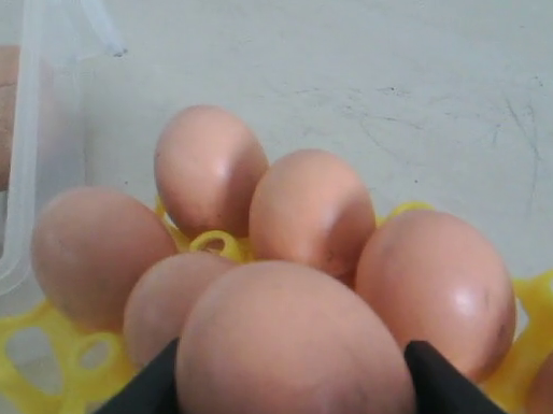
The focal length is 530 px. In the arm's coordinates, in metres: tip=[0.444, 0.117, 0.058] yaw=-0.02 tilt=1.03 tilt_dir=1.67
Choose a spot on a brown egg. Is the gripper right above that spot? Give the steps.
Brown egg: pixel (294, 386)
Spot straight below the gripper: (301, 377)
Gap right in the picture ≈ 0.004 m
Gap up in the picture ≈ -0.018 m
Picture right, in the arm's axes = (cos(yaw), sin(yaw)) = (cos(-0.02), sin(-0.02)) = (1.000, -0.020)
Picture up, in the arm's axes = (-sin(yaw), cos(yaw)) = (0.020, 1.000)
Move = gap right × picture right + gap up × picture up = 0.004 × (1.000, -0.020) + (-0.018) × (0.020, 1.000) = (0.004, -0.018) m
Target = tip + move = (0.444, 0.117) + (0.004, -0.018) = (0.448, 0.099) m
Distance to move = √(0.004² + (-0.018)²) = 0.018 m
Lined up (within 0.02 m)? 0.018 < 0.02, so yes
